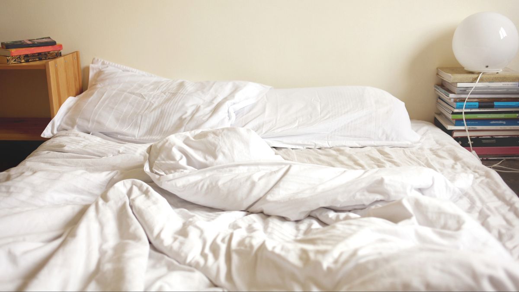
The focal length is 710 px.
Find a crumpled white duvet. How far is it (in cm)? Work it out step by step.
Location: (274, 177)
Endpoints: (144, 164), (458, 195)
Apparent size = sqrt((458 - 144)^2 + (195 - 164)^2) = 316 px
True size: about 76.8 cm
Distance = focal length * true size / apparent size = 710 * 76.8 / 316 = 172.6 cm
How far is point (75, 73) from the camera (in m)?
2.470
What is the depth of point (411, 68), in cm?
248.6
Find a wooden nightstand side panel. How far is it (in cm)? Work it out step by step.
Location: (63, 80)
Endpoints: (52, 116), (71, 53)
Apparent size = sqrt((71 - 52)^2 + (116 - 53)^2) = 66 px
True size: about 22.3 cm
Distance = focal length * true size / apparent size = 710 * 22.3 / 66 = 239.9 cm
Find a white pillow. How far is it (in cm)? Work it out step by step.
Location: (150, 104)
Endpoints: (59, 110), (267, 90)
Apparent size = sqrt((267 - 59)^2 + (110 - 90)^2) = 209 px
True size: about 67.0 cm
Distance = focal length * true size / apparent size = 710 * 67.0 / 209 = 227.6 cm
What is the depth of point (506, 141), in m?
2.392
